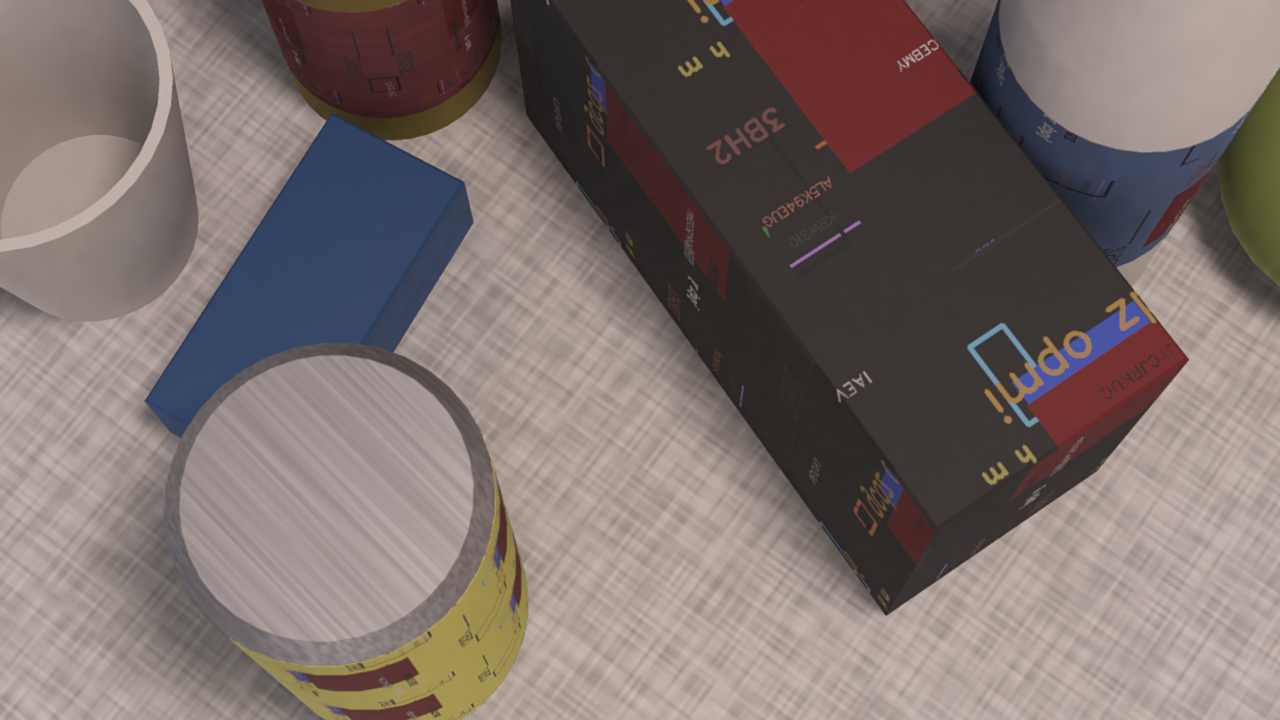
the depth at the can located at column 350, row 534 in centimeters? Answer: 40.3 centimeters
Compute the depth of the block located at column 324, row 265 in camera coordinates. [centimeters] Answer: 51.8 centimeters
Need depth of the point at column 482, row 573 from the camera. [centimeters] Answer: 41.2 centimeters
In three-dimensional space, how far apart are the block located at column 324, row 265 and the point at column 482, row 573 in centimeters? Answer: 13.4 centimeters
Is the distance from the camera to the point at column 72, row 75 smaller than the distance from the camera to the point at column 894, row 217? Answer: No
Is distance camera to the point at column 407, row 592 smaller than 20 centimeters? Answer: No
